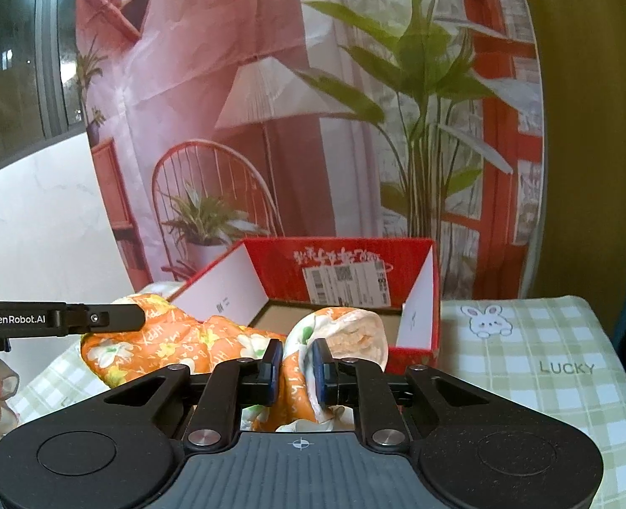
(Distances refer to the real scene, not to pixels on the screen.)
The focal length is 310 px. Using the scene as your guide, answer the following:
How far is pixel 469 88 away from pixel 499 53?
0.08 meters

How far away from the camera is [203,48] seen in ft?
1.72

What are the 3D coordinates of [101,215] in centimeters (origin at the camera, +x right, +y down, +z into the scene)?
(-81.7, -16.4, 101.4)

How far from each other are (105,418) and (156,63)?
80.8 cm

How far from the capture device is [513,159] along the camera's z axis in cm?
41.4

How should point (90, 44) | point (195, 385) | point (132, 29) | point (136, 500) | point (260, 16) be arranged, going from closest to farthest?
point (136, 500) < point (195, 385) < point (260, 16) < point (132, 29) < point (90, 44)

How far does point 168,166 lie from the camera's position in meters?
0.69

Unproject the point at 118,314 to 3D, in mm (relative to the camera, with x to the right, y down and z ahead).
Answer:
(-118, 35, 162)

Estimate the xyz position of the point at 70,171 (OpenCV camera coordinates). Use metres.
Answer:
(-0.911, -0.333, 0.896)

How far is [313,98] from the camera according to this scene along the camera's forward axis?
1.630ft

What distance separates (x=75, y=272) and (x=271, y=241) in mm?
1002

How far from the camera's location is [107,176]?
0.83 metres

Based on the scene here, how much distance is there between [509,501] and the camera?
0.03 m

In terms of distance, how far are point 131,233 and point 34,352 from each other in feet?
2.24

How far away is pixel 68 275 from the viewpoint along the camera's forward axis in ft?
3.14

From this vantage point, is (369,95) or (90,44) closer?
(369,95)

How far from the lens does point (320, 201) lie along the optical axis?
0.59 m

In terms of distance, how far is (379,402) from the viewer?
6.6 centimetres

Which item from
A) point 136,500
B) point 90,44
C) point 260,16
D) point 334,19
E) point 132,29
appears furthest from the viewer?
point 90,44

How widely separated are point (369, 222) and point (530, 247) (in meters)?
0.31

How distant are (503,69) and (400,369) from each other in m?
0.46

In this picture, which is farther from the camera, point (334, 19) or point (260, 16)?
point (260, 16)

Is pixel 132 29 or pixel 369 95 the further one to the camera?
pixel 132 29
